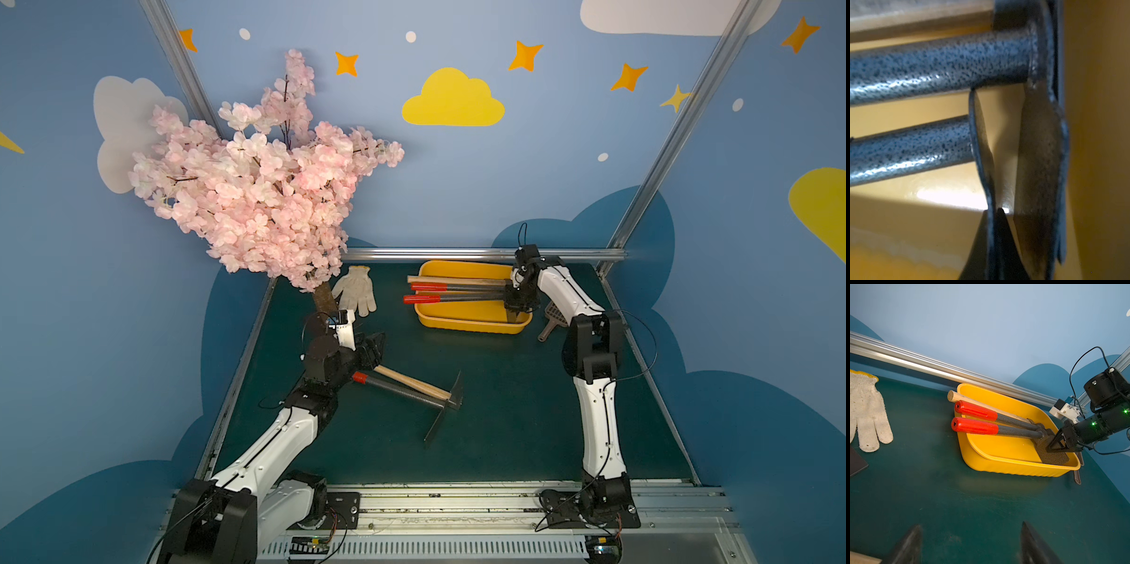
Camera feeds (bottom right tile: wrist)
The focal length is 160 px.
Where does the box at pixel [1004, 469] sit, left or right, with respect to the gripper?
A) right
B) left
A)
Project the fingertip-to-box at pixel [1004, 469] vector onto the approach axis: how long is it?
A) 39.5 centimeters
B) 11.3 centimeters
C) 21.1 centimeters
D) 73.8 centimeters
C)
